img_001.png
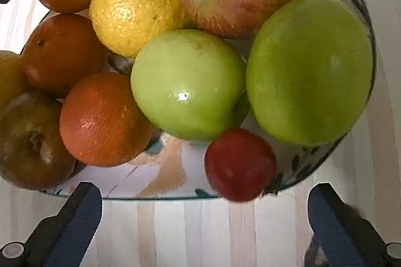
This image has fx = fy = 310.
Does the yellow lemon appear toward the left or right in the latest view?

left

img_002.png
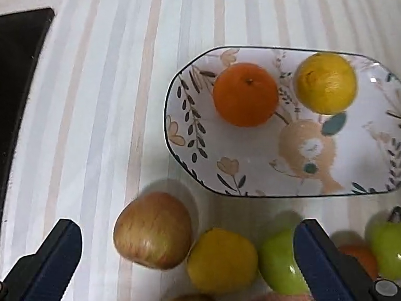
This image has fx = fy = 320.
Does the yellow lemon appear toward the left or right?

right

